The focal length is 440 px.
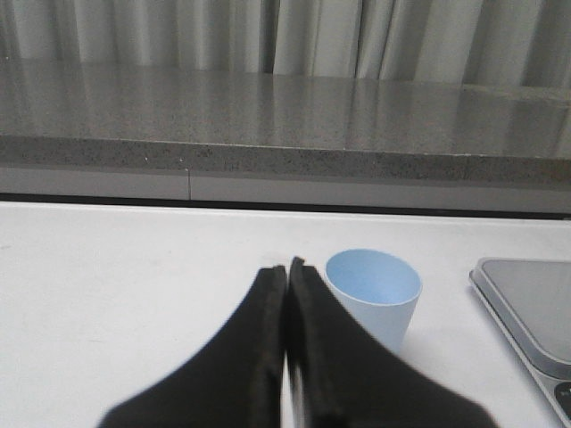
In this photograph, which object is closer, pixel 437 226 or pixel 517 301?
pixel 517 301

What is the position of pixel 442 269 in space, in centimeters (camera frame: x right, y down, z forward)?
(18.0, 8.7, 50.4)

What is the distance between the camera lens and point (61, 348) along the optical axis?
0.367 metres

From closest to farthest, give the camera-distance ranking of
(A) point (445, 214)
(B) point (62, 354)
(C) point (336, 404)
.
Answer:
(C) point (336, 404)
(B) point (62, 354)
(A) point (445, 214)

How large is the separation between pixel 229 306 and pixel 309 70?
838 millimetres

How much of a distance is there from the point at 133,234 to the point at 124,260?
5.8cm

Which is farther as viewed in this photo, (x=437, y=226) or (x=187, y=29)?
(x=187, y=29)

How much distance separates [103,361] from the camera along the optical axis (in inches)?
14.00

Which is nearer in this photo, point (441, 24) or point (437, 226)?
point (437, 226)

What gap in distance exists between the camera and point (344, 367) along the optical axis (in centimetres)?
7.1

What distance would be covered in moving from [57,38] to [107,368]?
101.3 centimetres

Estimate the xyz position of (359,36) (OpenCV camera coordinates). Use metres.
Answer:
(0.181, -0.393, 1.092)

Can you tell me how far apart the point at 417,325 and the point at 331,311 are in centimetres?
36.0

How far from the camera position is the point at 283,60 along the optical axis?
110.1cm

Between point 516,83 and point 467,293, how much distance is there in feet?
2.928

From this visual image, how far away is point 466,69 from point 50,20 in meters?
1.048

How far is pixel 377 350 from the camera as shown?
7.6cm

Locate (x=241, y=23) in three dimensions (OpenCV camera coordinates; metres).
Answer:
(-0.109, -0.415, 1.069)

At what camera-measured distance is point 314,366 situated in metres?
0.073

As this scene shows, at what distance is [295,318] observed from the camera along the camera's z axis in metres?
0.101

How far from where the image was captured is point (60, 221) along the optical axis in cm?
55.7

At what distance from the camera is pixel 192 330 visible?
39.3cm

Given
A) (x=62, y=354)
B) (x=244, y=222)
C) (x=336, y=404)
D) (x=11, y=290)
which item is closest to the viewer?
(x=336, y=404)
